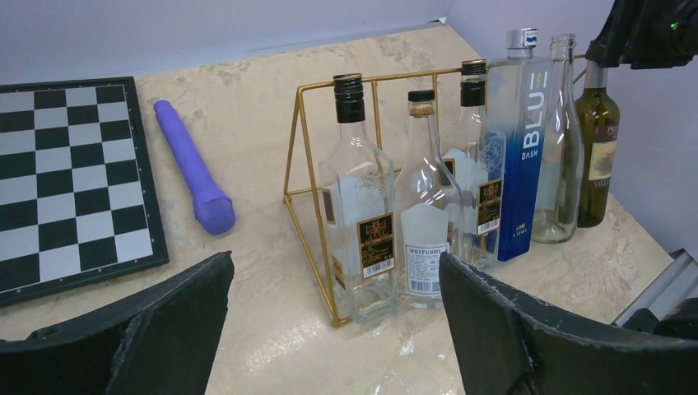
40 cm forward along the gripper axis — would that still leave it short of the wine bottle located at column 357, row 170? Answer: no
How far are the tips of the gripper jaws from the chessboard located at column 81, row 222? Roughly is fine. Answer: ~41 cm
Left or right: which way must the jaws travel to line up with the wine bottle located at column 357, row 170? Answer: right
